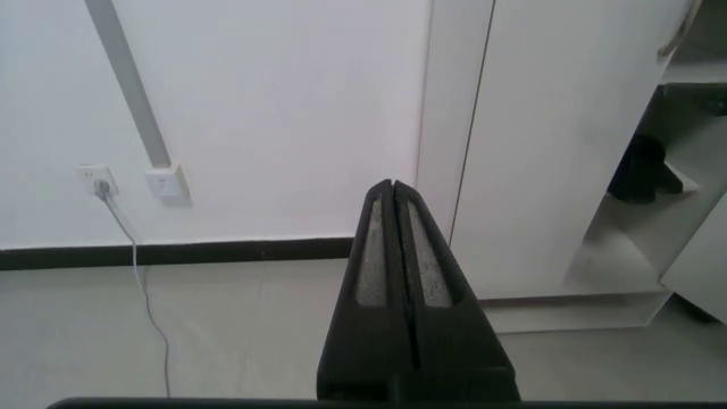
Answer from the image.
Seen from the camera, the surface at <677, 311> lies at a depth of 38.3 in.
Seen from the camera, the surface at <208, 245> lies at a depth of 39.9 in.
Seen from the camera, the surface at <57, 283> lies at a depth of 39.4 in.
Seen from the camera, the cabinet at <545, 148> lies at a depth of 23.4 in.
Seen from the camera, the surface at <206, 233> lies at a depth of 39.5 in.
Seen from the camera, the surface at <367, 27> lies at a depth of 29.3 in.
